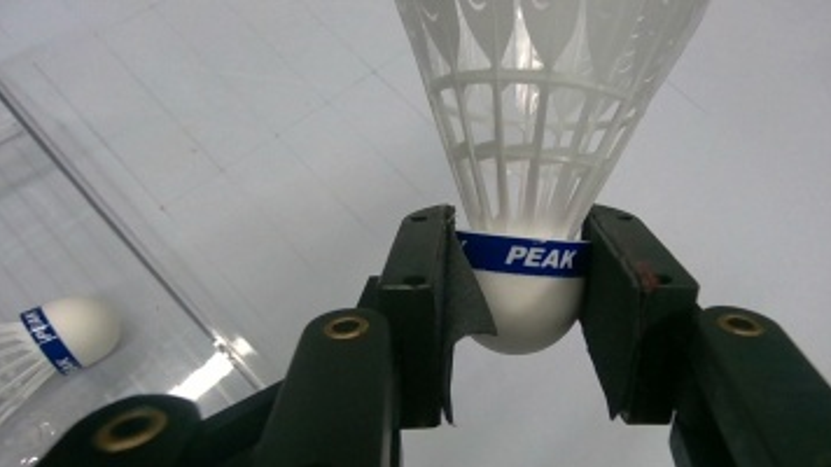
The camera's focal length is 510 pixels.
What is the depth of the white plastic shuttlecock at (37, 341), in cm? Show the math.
Real size ≈ 2.2 cm
Edge pixels: (21, 315), (57, 372)
Size in the image = √((57 − 21)² + (372 − 315)²) = 67 px
Depth = focal length × real size ÷ size in the image = 510 × 2.2 ÷ 67 = 16.7 cm
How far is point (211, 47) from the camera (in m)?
0.255
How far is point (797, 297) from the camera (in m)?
0.244
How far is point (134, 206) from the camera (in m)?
0.221
